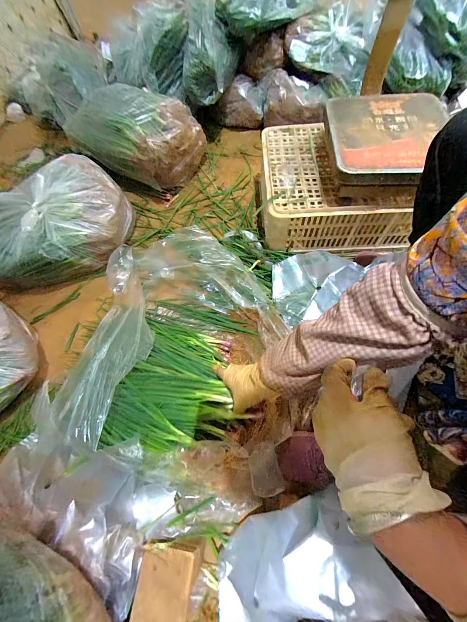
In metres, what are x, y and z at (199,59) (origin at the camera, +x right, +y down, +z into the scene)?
(-0.114, -0.847, 0.832)

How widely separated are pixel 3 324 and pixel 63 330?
16.1cm

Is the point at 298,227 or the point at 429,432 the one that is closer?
the point at 429,432

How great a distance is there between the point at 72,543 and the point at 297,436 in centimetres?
45.3

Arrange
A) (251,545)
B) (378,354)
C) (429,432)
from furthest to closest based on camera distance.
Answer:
(251,545) > (429,432) > (378,354)

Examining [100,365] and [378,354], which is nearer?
[378,354]

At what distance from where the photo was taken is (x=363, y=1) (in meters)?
0.782

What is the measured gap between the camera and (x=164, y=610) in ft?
1.274

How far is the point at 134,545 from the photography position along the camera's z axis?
0.437m

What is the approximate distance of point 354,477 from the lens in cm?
16.2

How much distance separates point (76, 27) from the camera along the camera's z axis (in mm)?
1453

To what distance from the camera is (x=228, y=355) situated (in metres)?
0.655

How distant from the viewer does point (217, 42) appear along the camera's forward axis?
34.90 inches

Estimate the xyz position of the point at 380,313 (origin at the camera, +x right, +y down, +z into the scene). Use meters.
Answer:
(0.148, 0.003, 0.248)

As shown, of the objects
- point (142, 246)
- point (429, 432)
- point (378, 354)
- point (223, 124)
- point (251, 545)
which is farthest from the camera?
point (223, 124)

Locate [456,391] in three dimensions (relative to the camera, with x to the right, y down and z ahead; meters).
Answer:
(0.365, 0.133, 0.405)

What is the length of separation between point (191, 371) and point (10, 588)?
1.147 feet

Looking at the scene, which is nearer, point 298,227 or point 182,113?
point 298,227

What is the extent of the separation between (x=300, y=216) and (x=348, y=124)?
0.268 m

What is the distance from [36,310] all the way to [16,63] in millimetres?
1379

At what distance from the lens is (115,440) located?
0.473m

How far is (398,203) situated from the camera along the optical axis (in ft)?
2.081

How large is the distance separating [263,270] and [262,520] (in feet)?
1.939
